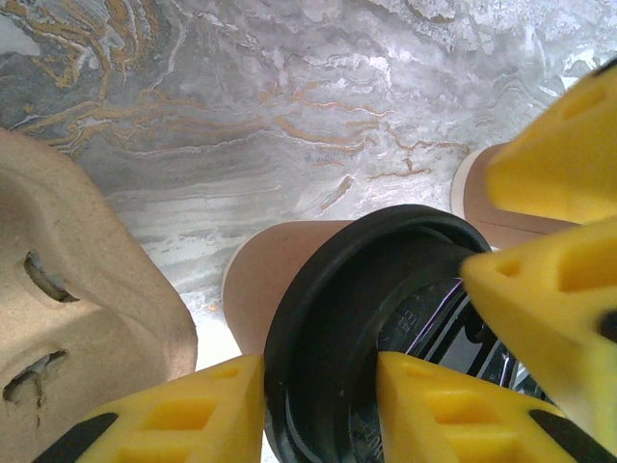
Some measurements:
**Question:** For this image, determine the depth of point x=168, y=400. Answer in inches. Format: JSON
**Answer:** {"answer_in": 2.7}

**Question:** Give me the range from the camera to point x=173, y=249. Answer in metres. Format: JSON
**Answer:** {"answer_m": 0.163}

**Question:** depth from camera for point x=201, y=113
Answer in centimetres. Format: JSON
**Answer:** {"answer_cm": 16.2}

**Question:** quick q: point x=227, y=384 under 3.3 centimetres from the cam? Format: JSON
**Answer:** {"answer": false}

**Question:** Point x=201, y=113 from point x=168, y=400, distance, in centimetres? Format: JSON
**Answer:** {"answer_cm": 12.5}

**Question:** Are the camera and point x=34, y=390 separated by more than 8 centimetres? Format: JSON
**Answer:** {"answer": true}

